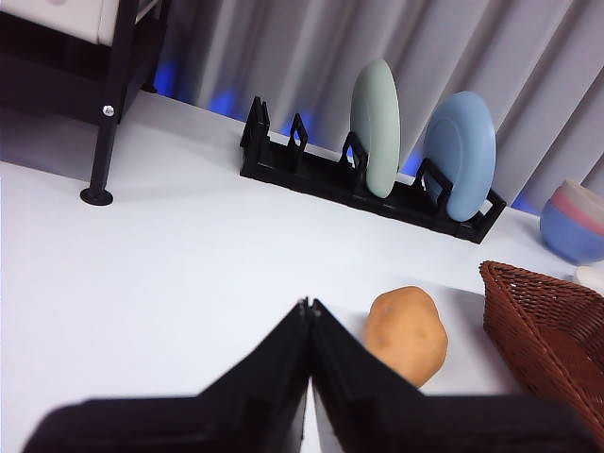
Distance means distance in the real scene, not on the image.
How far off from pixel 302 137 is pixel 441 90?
0.34 meters

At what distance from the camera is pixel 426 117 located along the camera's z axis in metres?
0.83

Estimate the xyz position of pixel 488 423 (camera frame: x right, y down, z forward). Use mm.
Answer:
(22, 24, 53)

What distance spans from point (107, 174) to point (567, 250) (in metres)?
0.77

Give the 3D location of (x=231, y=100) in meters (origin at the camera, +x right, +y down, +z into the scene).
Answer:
(-0.143, -0.233, 0.790)

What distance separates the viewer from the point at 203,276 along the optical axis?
1.246 feet

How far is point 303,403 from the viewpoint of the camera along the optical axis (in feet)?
0.38

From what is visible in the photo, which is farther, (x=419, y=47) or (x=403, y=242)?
(x=419, y=47)

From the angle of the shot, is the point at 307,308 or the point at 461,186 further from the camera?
the point at 461,186

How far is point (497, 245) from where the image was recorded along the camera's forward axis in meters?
0.71

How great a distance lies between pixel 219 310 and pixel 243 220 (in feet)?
0.49

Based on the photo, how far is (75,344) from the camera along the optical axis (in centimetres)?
28.0

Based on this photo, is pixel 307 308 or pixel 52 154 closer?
pixel 307 308

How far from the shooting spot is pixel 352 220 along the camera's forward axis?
0.59 m

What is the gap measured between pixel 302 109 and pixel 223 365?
1.958 ft

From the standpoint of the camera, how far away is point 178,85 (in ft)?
2.50

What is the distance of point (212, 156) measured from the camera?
58.8 cm

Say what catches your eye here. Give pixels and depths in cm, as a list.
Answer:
- potato (406, 332): 31.4 cm
